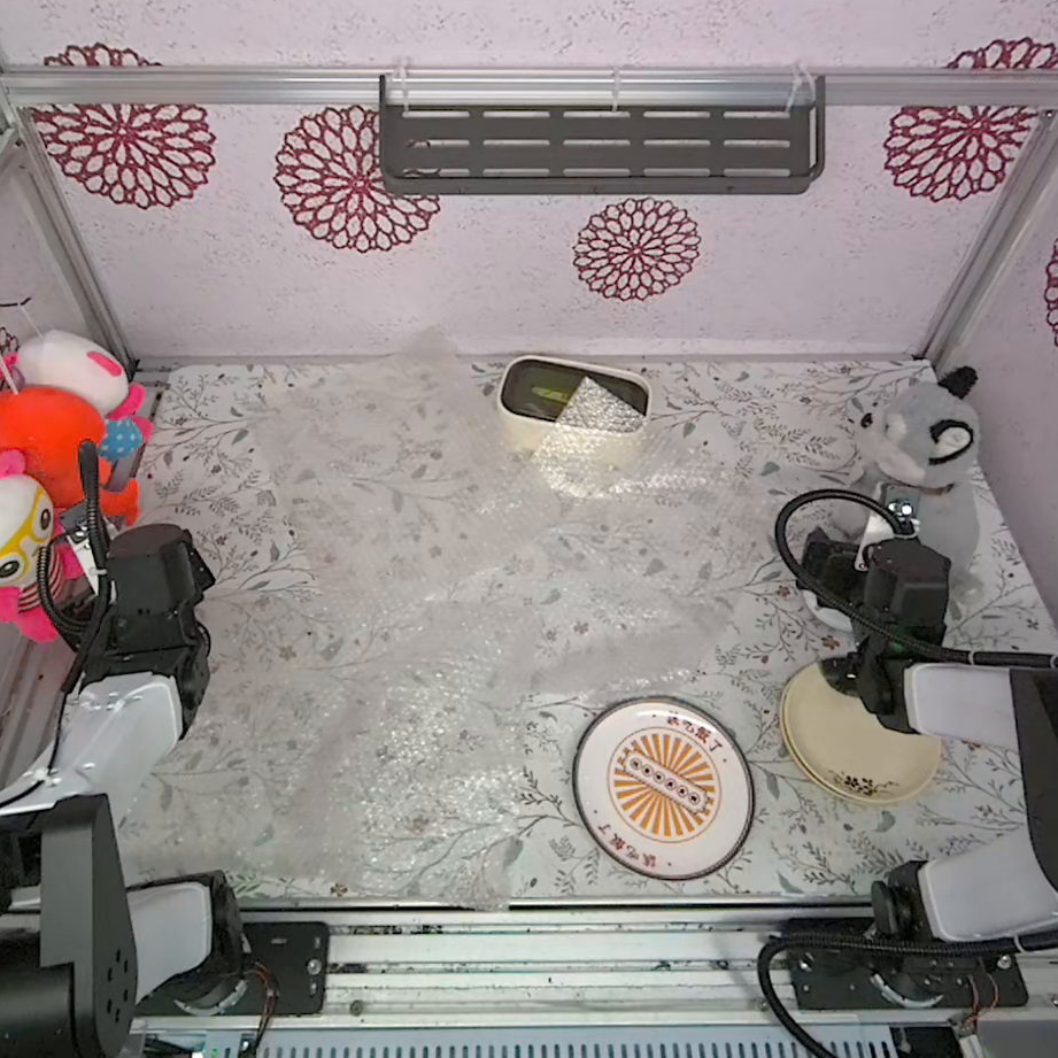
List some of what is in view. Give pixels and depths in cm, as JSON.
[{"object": "white pink plush top", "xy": [59, 358], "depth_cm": 95.9}, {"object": "grey raccoon plush toy", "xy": [918, 448], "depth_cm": 89.5}]
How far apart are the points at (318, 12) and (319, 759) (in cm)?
77.8
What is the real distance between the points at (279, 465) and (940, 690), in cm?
79.1
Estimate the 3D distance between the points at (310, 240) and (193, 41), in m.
0.276
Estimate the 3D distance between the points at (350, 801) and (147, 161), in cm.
77.4
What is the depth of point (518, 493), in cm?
105.6
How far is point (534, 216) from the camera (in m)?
1.112
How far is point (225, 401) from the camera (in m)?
1.200
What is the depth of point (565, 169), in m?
0.960
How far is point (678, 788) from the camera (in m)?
0.856
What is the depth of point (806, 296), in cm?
120.7
